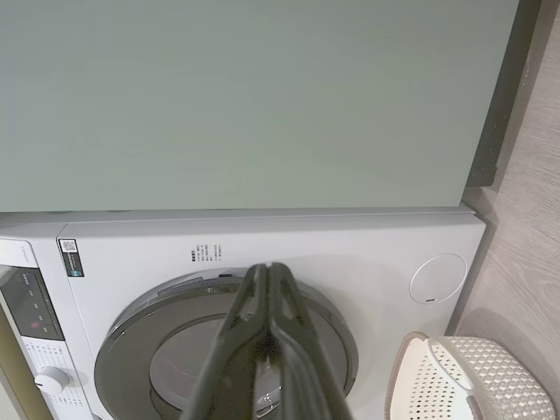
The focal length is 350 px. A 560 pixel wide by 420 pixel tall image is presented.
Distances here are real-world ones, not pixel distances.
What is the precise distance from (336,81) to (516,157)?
36.2 cm

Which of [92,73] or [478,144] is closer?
[92,73]

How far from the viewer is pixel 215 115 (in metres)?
0.500

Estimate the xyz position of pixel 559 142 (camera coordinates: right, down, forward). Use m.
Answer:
(0.423, -0.102, 0.539)

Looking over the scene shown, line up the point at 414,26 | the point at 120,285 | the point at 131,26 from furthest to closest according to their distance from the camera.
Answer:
the point at 120,285
the point at 414,26
the point at 131,26

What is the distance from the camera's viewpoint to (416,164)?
1.900 feet

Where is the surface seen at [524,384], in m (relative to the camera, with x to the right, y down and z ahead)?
(0.385, 0.273, 0.519)

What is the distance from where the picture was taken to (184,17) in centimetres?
45.1

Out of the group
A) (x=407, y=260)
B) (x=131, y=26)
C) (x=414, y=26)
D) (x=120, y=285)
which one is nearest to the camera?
(x=131, y=26)

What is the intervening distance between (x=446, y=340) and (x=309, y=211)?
331 millimetres

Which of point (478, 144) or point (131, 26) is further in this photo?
point (478, 144)

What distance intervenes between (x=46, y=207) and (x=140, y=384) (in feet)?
1.219

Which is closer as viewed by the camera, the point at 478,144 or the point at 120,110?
the point at 120,110

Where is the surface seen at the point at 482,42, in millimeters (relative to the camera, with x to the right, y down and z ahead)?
(290, -239, 525)

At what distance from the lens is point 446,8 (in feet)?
1.642

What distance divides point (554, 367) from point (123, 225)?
0.711 meters

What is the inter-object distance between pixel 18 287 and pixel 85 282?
4.56 inches

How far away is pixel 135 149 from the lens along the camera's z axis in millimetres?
496

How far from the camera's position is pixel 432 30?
1.666 ft

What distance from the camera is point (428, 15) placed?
50.0 cm

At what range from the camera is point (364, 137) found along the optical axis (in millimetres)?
548

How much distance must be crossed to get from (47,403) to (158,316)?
1.252 ft

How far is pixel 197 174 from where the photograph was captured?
1.723 feet
